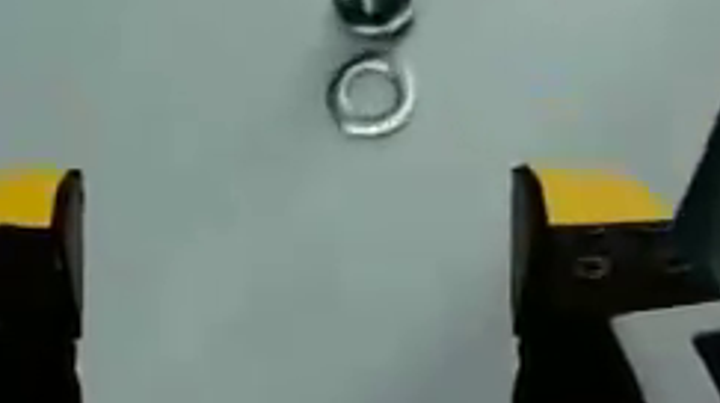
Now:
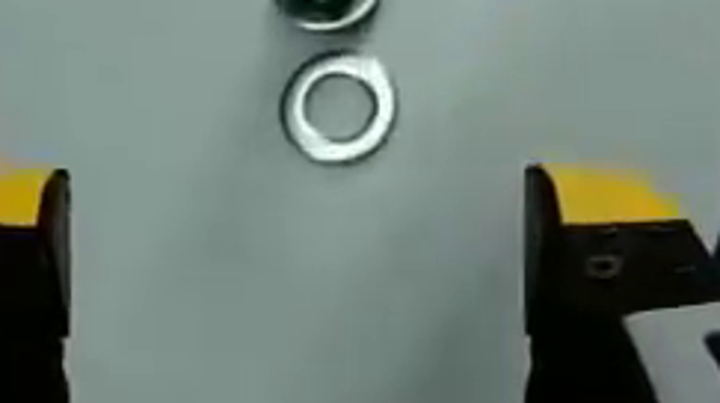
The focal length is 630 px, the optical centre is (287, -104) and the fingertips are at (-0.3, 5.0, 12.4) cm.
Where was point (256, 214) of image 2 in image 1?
[297, 172]
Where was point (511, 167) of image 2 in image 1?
[503, 158]
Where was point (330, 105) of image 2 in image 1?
[364, 92]
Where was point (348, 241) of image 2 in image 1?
[367, 200]
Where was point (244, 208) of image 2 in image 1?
[289, 166]
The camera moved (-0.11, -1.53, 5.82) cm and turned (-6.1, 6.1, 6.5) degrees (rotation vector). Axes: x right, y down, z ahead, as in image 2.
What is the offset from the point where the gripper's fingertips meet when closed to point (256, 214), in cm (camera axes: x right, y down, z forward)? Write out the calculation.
In image 1: (297, 172)
Lens distortion: noticeable, but triangulation still works here
With the camera's turn undone = (297, 172) rotated by (6.1, -6.1, -6.5) degrees = (257, 97)
Disparity in y = 97 − 214 = -117 px
Pixels from centre = 97 − (-104) = 201 px
Depth = (focal length × move down − pixels from centre × move ahead) ÷ disparity = (630 × (-1.53) − 201 × 5.82) ÷ (-117) = (-963.9 − 1169.82) ÷ (-117) = -2133.72 ÷ (-117) = 18.2 cm
Right of the camera ≈ -1.0 cm
Down from the camera ≈ 10.1 cm
Offset = (right, down, depth) − fingertips = (-1.0, 10.1, 18.2) − (-0.3, 5.0, 12.4) = (-0.7, 5.1, 5.8) cm
Is that point where the fingertips would close? no
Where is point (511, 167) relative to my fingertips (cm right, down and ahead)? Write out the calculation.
In image 1: (503, 158)
Lens distortion: noticeable, but triangulation still works here
With the camera's turn undone = (503, 158) rotated by (6.1, -6.1, -6.5) degrees = (447, 55)
Disparity in y = 55 − 167 = -112 px
Pixels from centre = 55 − (-104) = 159 px
Depth = (focal length × move down − pixels from centre × move ahead) ÷ disparity = (630 × (-1.53) − 159 × 5.82) ÷ (-112) = (-963.9 − 925.38) ÷ (-112) = -1889.28 ÷ (-112) = 16.9 cm
Right of the camera ≈ 6.7 cm
Down from the camera ≈ 8.2 cm
Offset = (right, down, depth) − fingertips = (6.7, 8.2, 16.9) − (-0.3, 5.0, 12.4) = (7.0, 3.2, 4.5) cm
Is that point where the fingertips would close? no
